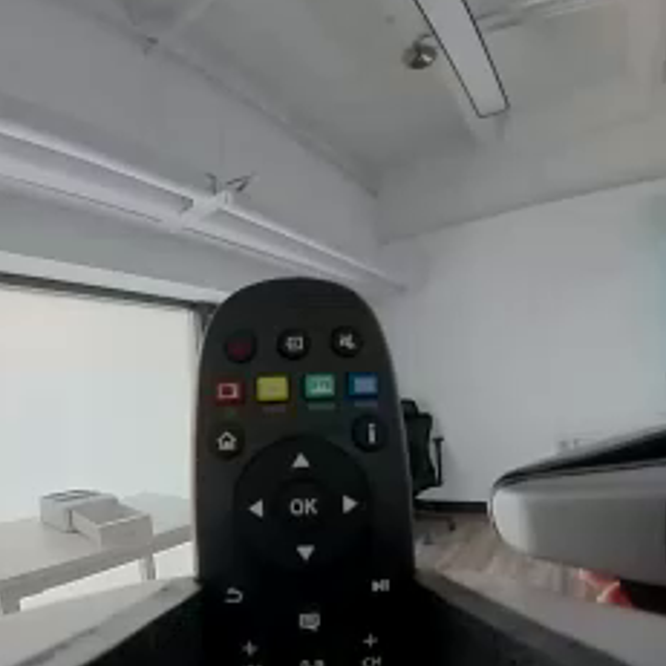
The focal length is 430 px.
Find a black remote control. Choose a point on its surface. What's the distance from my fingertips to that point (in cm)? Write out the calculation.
Where the fingertips would meet: at (329, 568), depth ≈ 11.0 cm
Black remote control: at (301, 436), depth ≈ 9.4 cm
Ahead = object depth - fingertip depth = 9.4 - 11.0 = -1.6 cm
Right of the fingertips ≈ -0.8 cm
Down from the fingertips ≈ -3.9 cm
Distance = √(ahead² + right² + down²) = √((-1.6)² + (-0.8)² + (-3.9)²) = 4.3 cm
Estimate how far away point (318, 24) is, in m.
2.183
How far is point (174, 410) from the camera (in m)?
2.451
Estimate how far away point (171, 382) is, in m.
2.465
